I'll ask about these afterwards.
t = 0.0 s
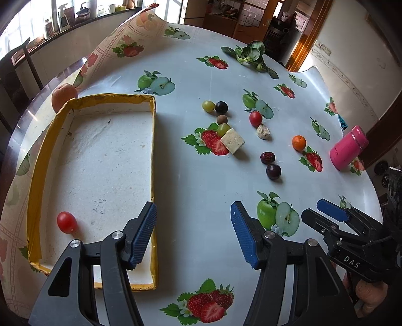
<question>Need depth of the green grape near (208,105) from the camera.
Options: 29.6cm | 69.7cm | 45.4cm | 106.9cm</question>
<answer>29.6cm</answer>
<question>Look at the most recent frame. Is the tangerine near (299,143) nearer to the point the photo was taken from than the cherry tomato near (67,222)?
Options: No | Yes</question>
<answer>No</answer>
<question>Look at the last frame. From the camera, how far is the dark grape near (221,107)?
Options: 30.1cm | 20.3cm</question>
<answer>30.1cm</answer>
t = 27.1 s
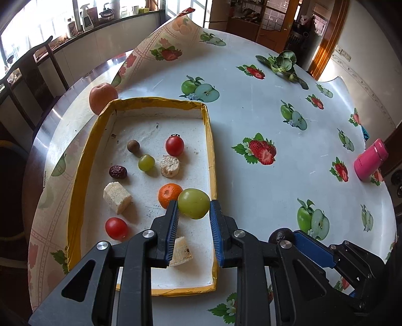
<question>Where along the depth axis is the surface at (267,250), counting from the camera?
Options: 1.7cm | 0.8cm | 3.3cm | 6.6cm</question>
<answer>6.6cm</answer>
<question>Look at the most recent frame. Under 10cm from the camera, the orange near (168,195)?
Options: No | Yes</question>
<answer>No</answer>
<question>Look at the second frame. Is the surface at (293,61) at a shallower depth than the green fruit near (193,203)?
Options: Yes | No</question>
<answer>No</answer>
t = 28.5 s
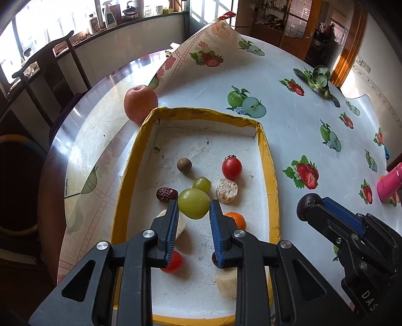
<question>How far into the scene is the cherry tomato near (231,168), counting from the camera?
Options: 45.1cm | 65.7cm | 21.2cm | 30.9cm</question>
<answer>21.2cm</answer>
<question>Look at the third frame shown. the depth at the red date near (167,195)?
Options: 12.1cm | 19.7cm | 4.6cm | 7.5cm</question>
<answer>19.7cm</answer>
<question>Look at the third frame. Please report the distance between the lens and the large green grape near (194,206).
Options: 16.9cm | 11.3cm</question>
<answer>11.3cm</answer>
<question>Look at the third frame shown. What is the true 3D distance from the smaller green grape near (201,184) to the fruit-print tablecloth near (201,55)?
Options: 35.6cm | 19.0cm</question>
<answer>35.6cm</answer>
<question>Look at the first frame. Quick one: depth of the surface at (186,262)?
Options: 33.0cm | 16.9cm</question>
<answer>16.9cm</answer>
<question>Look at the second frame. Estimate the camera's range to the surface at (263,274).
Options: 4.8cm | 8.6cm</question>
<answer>4.8cm</answer>
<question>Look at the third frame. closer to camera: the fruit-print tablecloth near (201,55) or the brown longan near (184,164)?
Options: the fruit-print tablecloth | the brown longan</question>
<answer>the brown longan</answer>
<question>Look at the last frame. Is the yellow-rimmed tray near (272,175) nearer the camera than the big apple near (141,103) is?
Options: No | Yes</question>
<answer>Yes</answer>
